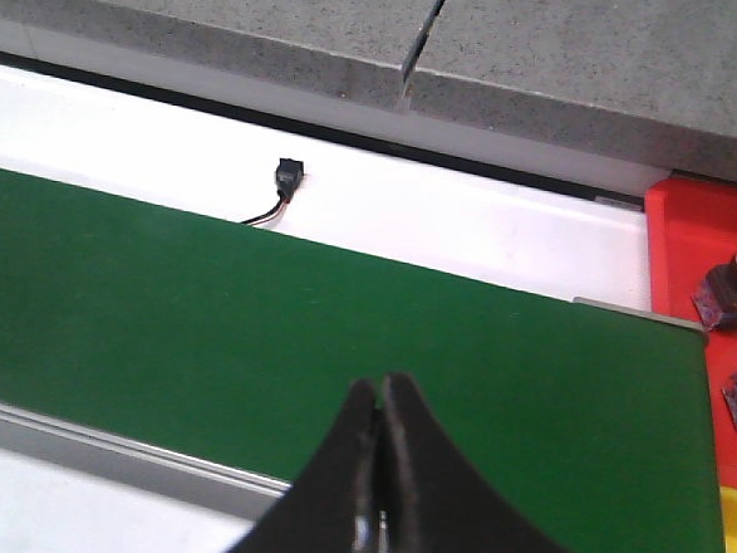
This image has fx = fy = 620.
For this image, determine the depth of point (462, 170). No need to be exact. Roughly 0.54 meters from the viewpoint.
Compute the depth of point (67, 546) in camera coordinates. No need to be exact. Looks like 0.34 meters.
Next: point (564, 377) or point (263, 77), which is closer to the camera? The nearer one is point (564, 377).
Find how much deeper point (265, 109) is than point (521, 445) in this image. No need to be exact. About 0.24 meters further away.
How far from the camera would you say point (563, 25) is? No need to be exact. Roughly 0.52 meters.
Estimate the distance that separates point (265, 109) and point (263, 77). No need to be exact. roughly 0.05 meters
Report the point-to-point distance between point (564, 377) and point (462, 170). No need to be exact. It comes to 0.25 meters.
